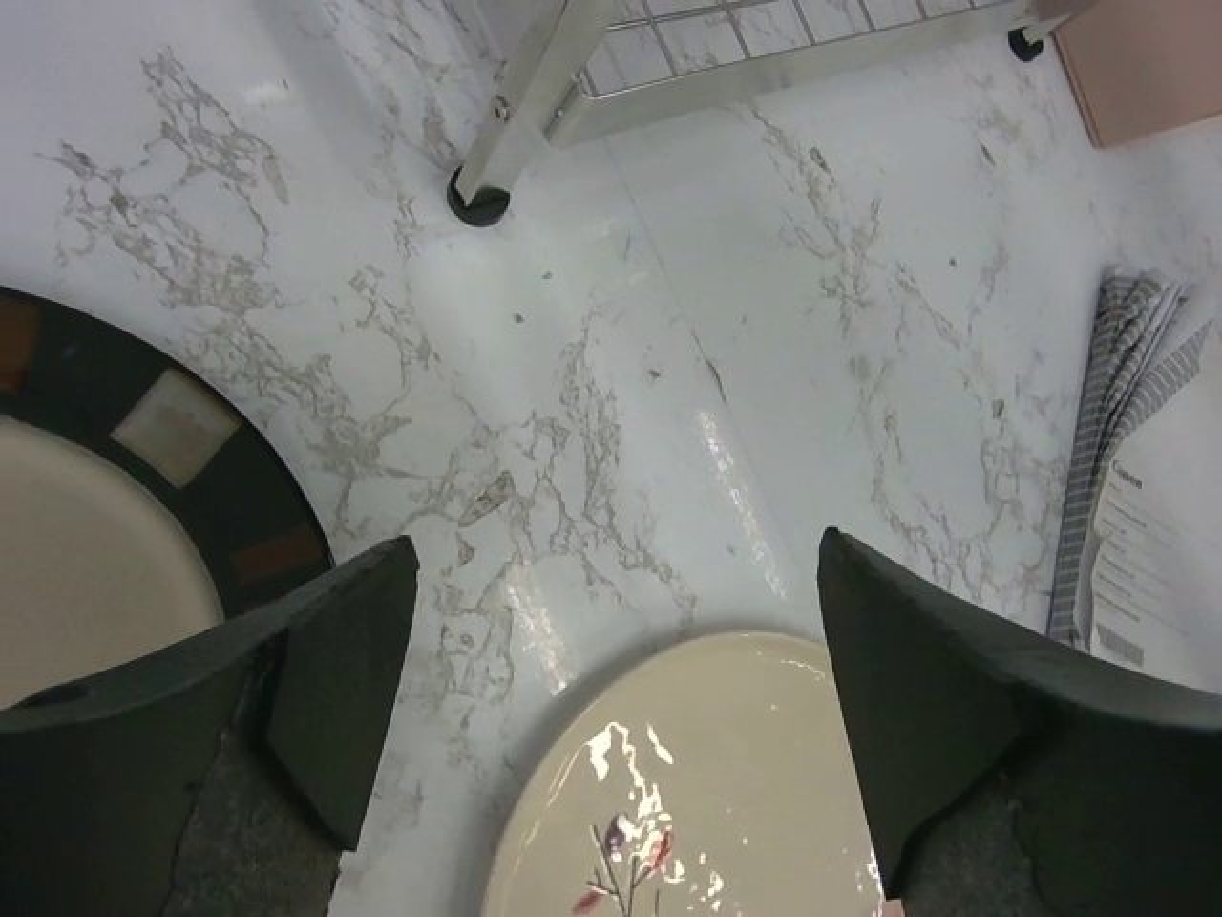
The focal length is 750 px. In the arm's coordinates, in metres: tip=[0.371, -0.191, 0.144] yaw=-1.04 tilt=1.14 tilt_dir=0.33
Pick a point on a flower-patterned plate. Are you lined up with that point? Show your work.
Flower-patterned plate: pixel (697, 793)
Going straight down, the gripper lands at: (472, 587)
Error right in the picture: about 0.091 m
Error up in the picture: about -0.078 m
Picture right, in the arm's axes = (cos(yaw), sin(yaw)) = (cos(-1.04), sin(-1.04)) = (0.506, -0.862)
Picture up, in the arm's axes = (-sin(yaw), cos(yaw)) = (0.862, 0.506)
Move = error right * picture right + error up * picture up = 0.091 * (0.506, -0.862) + (-0.078) * (0.862, 0.506) = (-0.021, -0.118) m
New position = tip + move = (0.371, -0.191) + (-0.021, -0.118) = (0.350, -0.309) m
Distance to move = sqrt((-0.021)^2 + (-0.118)^2) = 0.120 m
Lined up (within 0.02 m)? 0.120 >= 0.02, so no
